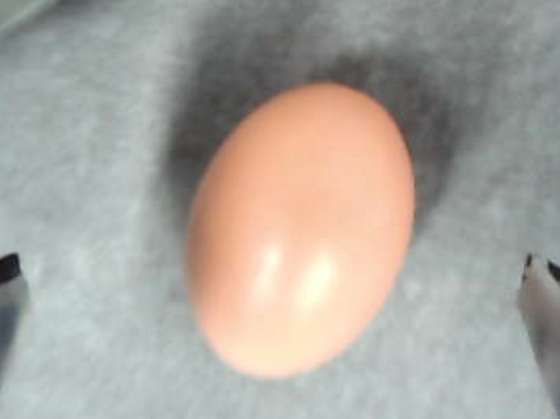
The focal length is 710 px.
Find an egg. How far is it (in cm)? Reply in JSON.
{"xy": [304, 200], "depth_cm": 13.4}
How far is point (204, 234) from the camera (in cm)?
14.1
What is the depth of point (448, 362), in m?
0.164
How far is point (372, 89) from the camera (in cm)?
16.3
